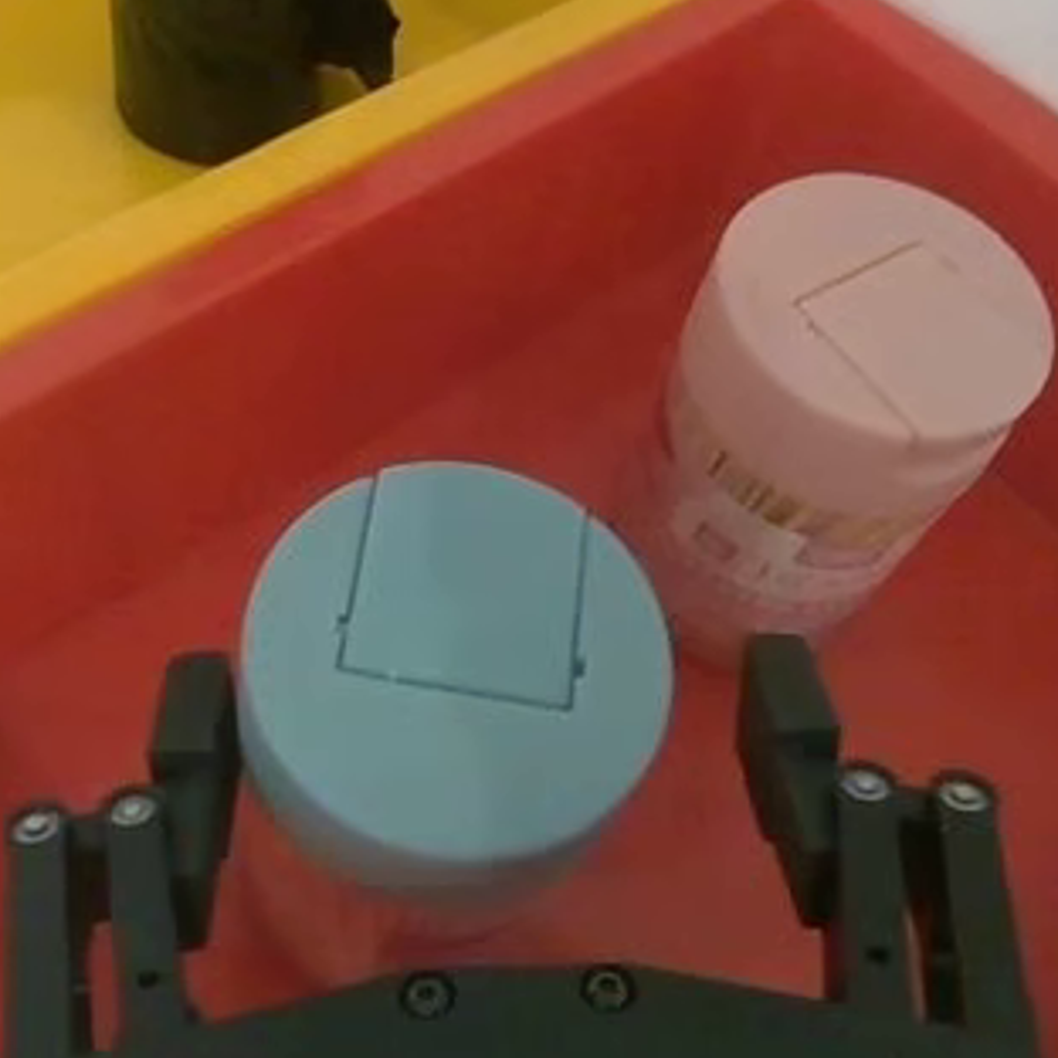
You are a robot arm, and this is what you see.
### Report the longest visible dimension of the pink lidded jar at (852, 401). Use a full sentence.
The real-world length of the pink lidded jar at (852, 401) comes to approximately 7.6 centimetres.

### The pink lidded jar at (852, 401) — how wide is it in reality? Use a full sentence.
To grasp the pink lidded jar at (852, 401), the gripper must open about 4.6 centimetres.

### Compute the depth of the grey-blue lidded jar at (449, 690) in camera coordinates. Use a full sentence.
Along the camera's viewing axis, the grey-blue lidded jar at (449, 690) is 15.3 centimetres out.

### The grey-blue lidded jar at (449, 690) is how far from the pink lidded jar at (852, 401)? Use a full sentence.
The Euclidean distance from the pink lidded jar at (852, 401) to the grey-blue lidded jar at (449, 690) measures 6.8 centimetres.

